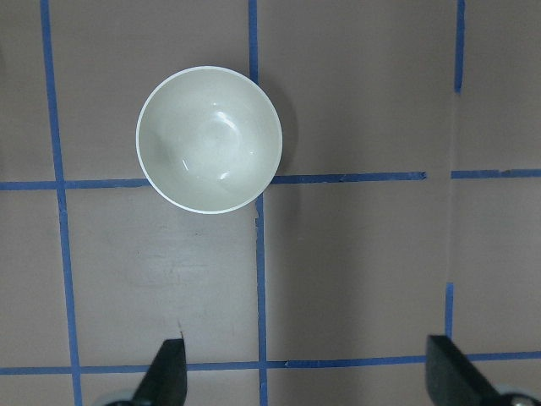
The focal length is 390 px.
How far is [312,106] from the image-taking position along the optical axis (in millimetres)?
468

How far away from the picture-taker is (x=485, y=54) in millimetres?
462

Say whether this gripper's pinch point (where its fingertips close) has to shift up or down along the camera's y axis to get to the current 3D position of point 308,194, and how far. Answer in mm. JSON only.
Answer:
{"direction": "up", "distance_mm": 70}

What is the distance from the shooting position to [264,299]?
0.49 meters

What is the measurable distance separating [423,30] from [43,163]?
0.47m

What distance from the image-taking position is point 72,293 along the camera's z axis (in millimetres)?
488

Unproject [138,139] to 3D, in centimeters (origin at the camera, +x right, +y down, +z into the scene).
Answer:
(-13.8, -6.6, 40.3)

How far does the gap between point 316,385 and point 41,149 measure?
1.475ft

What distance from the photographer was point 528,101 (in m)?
0.47

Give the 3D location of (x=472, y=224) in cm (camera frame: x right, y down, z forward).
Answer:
(24.8, 2.5, 48.7)

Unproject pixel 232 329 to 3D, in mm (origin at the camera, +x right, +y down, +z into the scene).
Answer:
(-51, 158, 498)

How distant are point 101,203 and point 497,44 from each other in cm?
51.0

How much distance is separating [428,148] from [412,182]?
0.146ft

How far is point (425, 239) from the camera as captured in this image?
1.601 feet

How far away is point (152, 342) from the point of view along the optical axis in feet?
1.63

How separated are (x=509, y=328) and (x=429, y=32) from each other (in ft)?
1.26

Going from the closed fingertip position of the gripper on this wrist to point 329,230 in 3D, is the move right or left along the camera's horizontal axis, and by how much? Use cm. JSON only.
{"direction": "right", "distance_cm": 5.7}

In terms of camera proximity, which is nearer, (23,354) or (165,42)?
(165,42)

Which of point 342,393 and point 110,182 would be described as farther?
point 342,393

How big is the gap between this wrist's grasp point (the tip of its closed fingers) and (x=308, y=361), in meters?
0.38

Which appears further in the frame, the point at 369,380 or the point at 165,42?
the point at 369,380

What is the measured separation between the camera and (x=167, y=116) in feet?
1.44

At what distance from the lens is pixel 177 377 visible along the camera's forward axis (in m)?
0.13

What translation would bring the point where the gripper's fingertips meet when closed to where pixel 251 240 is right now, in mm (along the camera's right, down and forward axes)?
(-39, -13, 326)

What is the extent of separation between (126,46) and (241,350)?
395 mm
